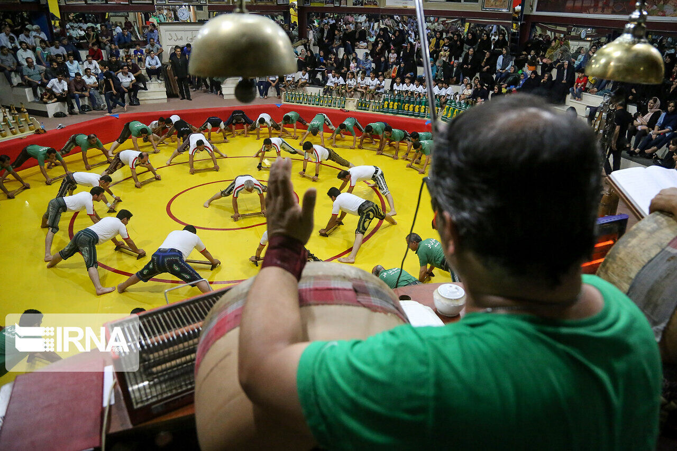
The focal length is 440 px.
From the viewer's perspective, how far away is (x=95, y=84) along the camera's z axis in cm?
1362

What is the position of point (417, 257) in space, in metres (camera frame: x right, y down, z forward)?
(1.27, 0.52, 7.12)

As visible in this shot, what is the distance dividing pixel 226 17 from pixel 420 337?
56.8 inches

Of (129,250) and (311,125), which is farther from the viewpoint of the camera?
(311,125)

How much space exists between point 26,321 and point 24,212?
198 inches

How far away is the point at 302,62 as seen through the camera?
57.7 feet

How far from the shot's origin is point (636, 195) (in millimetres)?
2688

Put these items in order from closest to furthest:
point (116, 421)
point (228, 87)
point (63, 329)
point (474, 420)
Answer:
point (474, 420) < point (116, 421) < point (63, 329) < point (228, 87)

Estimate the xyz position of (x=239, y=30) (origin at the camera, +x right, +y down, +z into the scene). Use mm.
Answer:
(-372, -731, 1659)

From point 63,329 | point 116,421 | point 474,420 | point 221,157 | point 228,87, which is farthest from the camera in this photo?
point 228,87

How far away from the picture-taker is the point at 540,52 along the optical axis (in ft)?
50.4

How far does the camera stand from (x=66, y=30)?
53.9ft

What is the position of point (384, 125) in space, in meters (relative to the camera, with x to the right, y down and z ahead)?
(1.21, -2.63, 11.57)

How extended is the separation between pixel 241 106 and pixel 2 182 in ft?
22.6

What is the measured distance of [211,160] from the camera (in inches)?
441

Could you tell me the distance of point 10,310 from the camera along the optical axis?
552cm

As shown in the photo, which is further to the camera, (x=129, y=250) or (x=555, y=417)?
(x=129, y=250)

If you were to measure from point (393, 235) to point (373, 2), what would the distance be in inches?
630

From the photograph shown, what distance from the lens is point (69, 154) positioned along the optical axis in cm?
1109

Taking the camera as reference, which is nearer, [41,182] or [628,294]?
[628,294]

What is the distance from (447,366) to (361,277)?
74 cm

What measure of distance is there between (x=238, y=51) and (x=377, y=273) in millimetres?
4198

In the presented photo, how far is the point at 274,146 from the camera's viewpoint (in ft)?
36.3
